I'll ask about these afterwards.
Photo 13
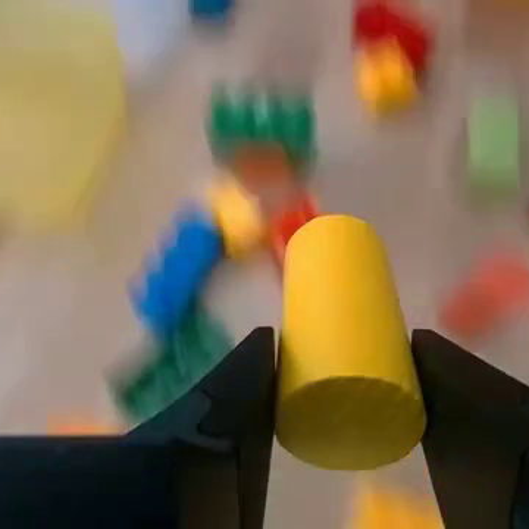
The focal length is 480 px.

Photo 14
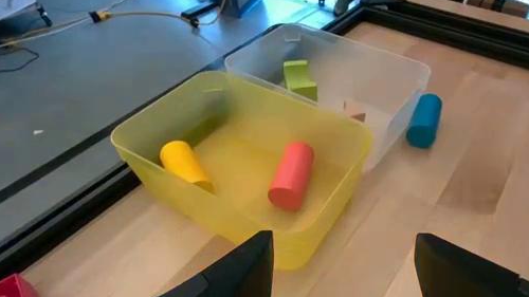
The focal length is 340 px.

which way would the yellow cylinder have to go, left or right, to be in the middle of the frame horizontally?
Right.
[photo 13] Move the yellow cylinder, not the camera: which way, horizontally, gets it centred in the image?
Left.
